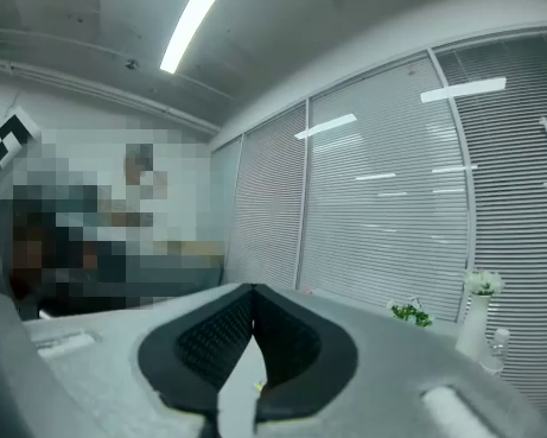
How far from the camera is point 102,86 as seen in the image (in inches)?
58.14

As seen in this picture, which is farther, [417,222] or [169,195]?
[169,195]

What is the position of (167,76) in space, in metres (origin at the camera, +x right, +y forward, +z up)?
(-1.783, 2.170, 2.412)

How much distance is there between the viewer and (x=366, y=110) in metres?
1.149

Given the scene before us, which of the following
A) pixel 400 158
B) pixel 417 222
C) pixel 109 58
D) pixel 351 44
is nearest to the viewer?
pixel 417 222

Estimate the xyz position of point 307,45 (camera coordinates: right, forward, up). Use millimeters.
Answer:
(475, 1569, 2048)

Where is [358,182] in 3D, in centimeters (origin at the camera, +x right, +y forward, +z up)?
(59.7, 118.0, 24.3)

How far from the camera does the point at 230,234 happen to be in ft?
7.365

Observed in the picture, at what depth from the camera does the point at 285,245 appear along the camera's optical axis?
1.593m

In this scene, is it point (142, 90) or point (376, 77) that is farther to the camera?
point (142, 90)

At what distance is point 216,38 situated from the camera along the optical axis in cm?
175.7

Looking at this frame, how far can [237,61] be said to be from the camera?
2.201 metres

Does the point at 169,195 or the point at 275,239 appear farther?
the point at 169,195

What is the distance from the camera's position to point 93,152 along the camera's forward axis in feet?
6.244

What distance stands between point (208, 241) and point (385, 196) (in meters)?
2.415

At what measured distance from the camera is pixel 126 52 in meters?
1.500

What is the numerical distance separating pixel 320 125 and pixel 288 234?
1.010 meters

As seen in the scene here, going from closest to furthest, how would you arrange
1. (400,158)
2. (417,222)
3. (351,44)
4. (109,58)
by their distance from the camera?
(417,222) < (400,158) < (351,44) < (109,58)

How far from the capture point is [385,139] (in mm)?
1051

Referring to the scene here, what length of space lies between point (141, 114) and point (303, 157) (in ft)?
10.044

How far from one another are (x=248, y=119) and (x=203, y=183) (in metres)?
1.502

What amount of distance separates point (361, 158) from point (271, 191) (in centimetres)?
92.4

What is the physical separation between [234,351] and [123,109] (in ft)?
12.678
